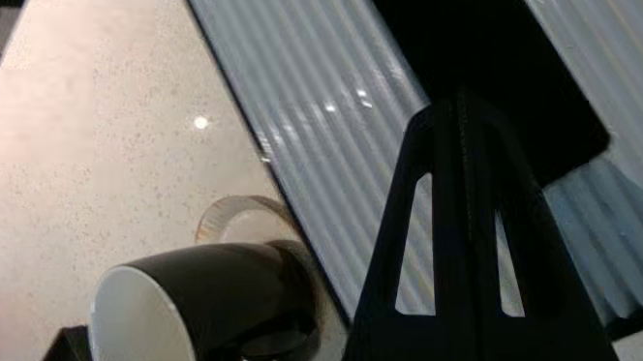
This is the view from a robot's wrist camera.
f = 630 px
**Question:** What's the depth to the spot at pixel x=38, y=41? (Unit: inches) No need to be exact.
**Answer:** The depth of the spot at pixel x=38, y=41 is 22 inches.

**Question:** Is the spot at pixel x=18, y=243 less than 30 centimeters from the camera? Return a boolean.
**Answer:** false

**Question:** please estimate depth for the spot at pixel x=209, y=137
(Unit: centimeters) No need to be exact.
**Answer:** From where the picture was taken, the spot at pixel x=209, y=137 is about 42 centimeters away.

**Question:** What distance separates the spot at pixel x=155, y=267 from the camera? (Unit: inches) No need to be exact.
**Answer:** From where the picture was taken, the spot at pixel x=155, y=267 is about 13 inches away.

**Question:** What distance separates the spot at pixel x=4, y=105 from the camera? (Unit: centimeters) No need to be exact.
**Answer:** The estimated depth of the spot at pixel x=4, y=105 from the camera is 61 centimeters.

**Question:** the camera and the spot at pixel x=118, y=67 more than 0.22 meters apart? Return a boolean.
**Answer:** true

